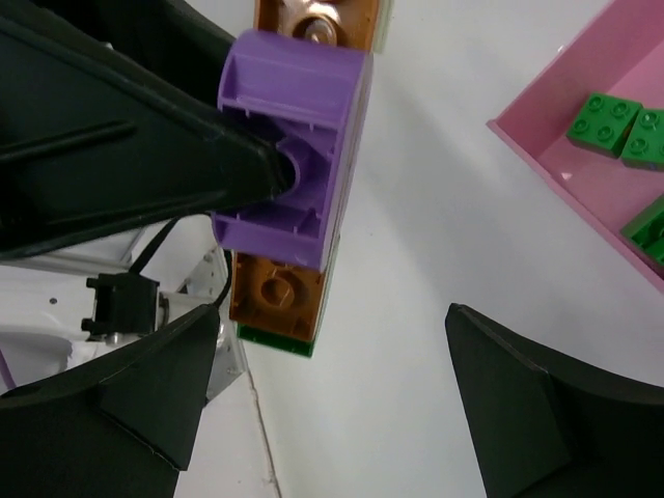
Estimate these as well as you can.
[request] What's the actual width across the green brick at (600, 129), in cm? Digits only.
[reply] 3.3
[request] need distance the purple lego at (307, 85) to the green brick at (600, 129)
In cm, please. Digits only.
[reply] 24.2
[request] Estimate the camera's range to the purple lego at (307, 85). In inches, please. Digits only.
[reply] 3.8
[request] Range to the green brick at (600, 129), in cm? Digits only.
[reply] 25.9
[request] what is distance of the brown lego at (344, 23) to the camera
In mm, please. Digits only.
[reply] 107
